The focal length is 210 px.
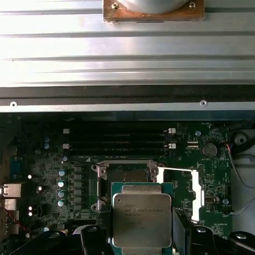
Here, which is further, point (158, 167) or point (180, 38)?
point (180, 38)

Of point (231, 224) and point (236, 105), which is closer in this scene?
point (236, 105)

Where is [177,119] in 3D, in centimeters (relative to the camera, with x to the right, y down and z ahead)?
(6.9, -1.1, 29.0)

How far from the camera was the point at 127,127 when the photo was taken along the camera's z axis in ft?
0.977

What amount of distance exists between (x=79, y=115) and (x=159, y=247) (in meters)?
0.183

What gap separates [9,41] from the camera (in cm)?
33.8

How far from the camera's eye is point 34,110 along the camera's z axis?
0.153 m

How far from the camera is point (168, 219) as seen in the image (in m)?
0.143

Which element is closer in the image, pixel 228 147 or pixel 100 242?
pixel 100 242

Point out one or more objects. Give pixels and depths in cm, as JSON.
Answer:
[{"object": "cpu", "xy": [141, 219], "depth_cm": 14.4}]

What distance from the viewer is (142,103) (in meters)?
0.151

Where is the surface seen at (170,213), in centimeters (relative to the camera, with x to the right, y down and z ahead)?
(2.9, 5.9, 14.3)

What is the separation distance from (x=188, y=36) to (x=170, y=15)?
1.72 inches

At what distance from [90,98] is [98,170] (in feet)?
0.522

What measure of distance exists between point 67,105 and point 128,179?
0.169 m

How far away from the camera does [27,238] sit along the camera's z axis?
28.0cm

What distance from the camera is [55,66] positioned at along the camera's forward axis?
0.333 meters

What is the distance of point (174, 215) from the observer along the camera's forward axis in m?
0.138
